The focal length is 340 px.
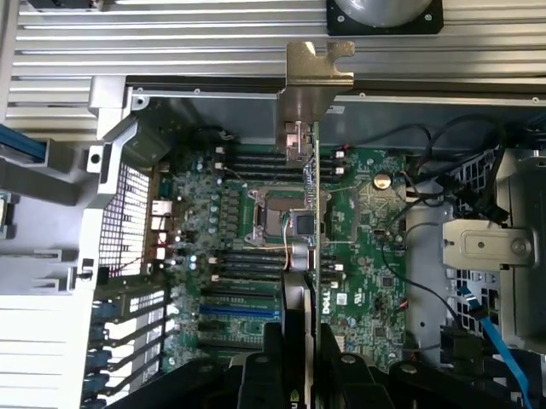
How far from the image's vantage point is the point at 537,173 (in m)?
0.311

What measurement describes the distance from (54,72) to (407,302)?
0.569 metres

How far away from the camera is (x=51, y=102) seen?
0.476 metres

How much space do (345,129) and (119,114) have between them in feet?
0.724

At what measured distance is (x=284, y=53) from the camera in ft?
1.541

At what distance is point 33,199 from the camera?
1.470ft

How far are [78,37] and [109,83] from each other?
283mm

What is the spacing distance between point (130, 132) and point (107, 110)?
2.5cm

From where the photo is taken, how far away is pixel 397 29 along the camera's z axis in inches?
18.11

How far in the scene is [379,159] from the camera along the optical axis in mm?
417

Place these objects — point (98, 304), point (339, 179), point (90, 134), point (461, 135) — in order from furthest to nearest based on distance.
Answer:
point (90, 134) > point (339, 179) > point (461, 135) > point (98, 304)

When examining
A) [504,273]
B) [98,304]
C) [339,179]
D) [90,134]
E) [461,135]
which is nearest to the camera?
[98,304]

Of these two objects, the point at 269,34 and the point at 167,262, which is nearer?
the point at 167,262

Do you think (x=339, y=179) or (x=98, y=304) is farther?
(x=339, y=179)

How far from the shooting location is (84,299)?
0.861 feet

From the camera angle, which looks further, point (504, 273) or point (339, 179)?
point (339, 179)

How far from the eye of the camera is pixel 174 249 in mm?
413

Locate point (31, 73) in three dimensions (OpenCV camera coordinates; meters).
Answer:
(-0.349, -0.196, 0.483)

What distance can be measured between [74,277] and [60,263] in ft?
0.185

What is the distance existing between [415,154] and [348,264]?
161 mm

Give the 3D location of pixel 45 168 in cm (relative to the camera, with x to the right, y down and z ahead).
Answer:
(-28.4, -5.0, 41.6)

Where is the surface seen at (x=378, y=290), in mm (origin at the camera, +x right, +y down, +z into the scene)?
(125, 98, 395)

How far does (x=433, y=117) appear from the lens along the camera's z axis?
0.994ft
